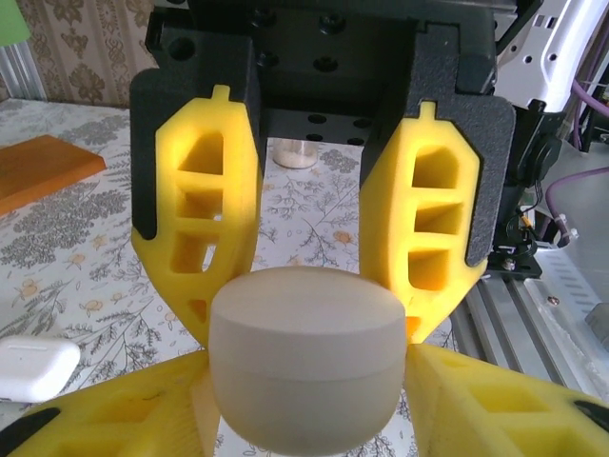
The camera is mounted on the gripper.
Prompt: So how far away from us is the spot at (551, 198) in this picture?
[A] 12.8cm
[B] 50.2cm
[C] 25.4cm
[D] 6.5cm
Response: B

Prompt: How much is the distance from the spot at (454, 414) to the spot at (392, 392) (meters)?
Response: 0.011m

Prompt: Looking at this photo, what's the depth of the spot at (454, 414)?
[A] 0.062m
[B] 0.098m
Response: A

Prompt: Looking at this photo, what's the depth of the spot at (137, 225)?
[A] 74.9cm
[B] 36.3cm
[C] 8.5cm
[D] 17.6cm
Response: C

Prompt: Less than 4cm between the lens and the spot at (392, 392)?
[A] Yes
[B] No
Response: B

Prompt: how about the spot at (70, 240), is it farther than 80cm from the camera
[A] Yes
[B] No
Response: B

